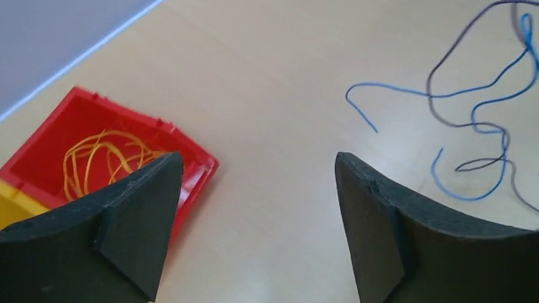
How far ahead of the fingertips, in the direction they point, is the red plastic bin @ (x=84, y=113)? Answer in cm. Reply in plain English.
17.2 centimeters from the fingertips.

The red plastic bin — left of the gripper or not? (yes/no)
yes

